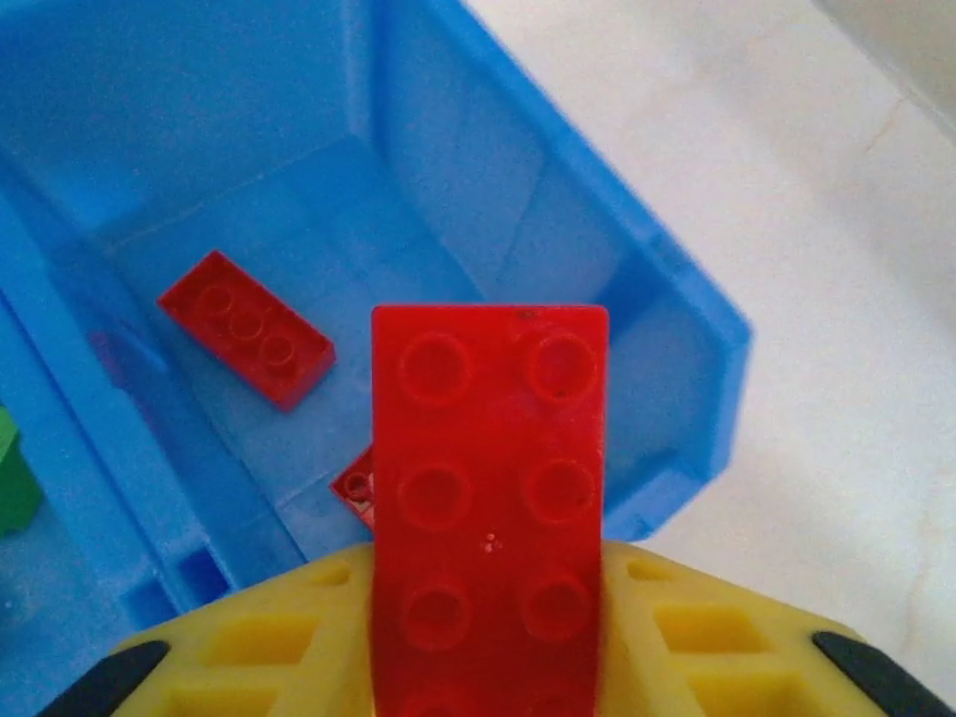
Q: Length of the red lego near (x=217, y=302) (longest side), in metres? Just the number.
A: 0.07
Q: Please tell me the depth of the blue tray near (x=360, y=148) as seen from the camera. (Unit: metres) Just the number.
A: 0.29
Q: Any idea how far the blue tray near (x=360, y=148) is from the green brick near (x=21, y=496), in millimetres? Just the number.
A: 201
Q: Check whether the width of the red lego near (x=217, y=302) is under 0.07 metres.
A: Yes.
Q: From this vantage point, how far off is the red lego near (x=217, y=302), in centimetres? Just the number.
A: 23
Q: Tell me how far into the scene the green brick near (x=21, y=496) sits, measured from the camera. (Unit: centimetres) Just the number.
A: 21
